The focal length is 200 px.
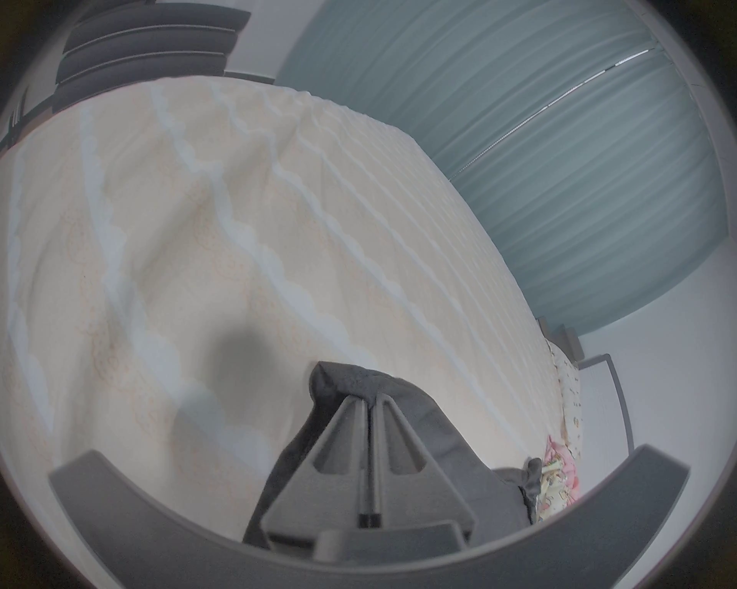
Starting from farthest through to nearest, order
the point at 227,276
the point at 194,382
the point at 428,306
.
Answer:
the point at 428,306
the point at 227,276
the point at 194,382

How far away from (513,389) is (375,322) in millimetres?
332

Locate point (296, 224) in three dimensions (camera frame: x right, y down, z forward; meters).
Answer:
(-0.051, -0.050, 0.136)

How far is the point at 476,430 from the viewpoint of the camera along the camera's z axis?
0.170 meters

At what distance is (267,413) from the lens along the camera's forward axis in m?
0.077

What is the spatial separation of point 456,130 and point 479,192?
1.328ft

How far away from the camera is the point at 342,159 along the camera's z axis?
9.01 inches

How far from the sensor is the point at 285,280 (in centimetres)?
11.3

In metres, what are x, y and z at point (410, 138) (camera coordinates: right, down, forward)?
(0.198, -0.714, 0.758)

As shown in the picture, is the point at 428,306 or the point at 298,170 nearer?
the point at 298,170

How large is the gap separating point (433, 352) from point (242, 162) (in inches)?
9.02

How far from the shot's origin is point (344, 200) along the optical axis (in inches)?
7.39

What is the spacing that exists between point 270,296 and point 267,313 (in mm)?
10

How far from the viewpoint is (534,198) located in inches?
36.60

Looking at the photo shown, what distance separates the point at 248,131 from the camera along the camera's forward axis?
13.8 cm

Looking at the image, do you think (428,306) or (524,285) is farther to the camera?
(524,285)

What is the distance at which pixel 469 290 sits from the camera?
308 mm

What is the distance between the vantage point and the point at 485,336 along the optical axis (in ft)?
0.919

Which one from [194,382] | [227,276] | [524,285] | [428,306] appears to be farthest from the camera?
[524,285]

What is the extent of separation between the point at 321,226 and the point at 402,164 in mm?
385

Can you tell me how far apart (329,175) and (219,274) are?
0.527ft

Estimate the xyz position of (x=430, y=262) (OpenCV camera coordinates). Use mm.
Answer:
(83, -42, 252)

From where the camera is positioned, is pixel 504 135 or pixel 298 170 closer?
pixel 298 170
